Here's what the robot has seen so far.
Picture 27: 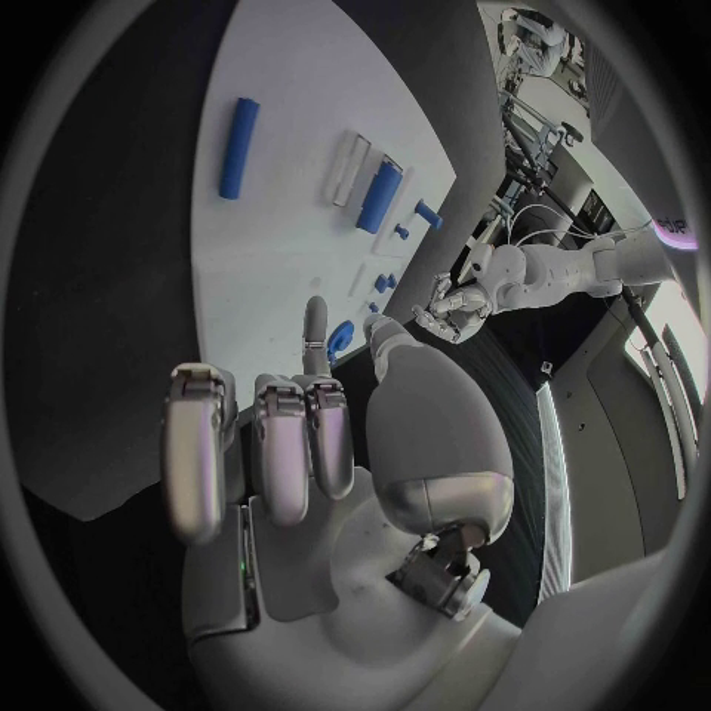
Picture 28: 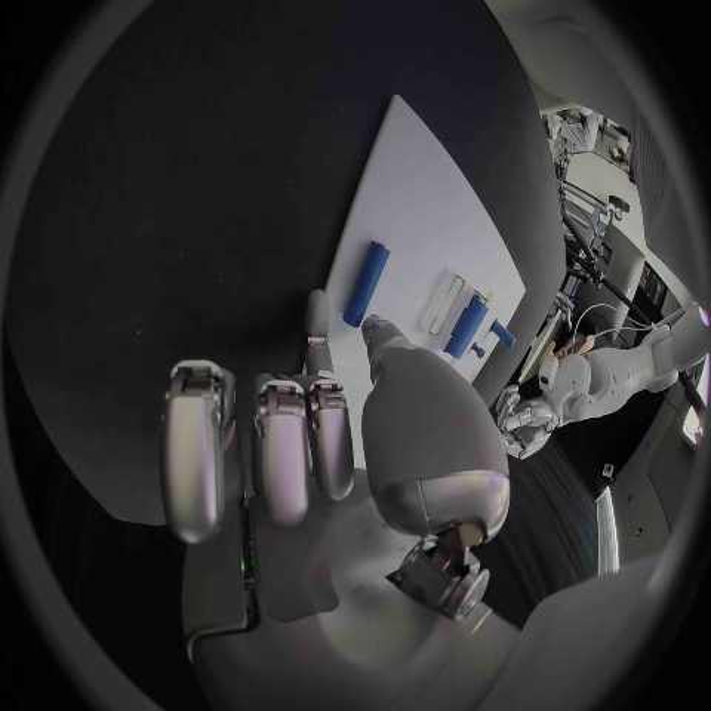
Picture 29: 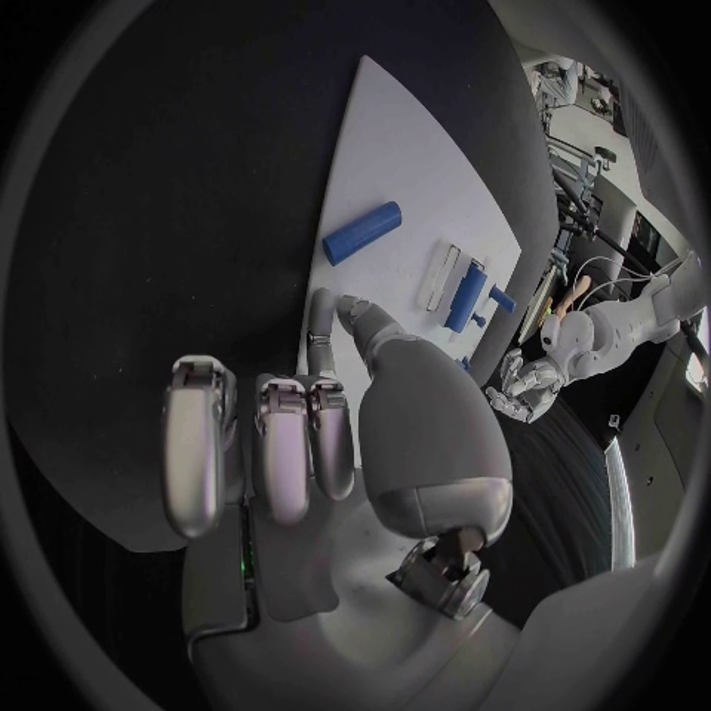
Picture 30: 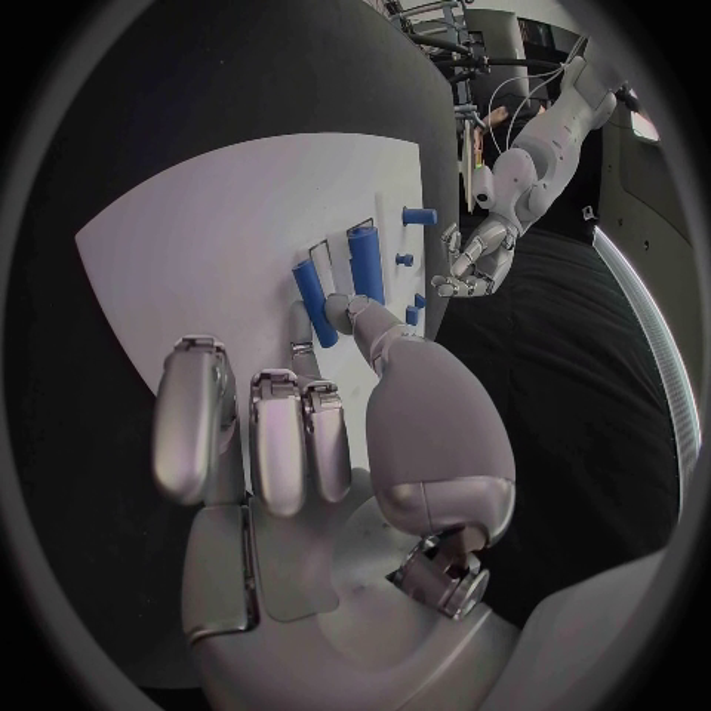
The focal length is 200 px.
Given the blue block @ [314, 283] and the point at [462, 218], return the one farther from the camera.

The point at [462, 218].

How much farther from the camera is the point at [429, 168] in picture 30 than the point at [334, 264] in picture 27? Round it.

7 cm.

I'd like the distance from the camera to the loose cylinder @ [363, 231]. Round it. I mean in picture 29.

11 cm.

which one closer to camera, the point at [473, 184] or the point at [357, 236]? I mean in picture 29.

The point at [357, 236].

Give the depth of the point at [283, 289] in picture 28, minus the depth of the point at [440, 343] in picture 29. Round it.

-13 cm.

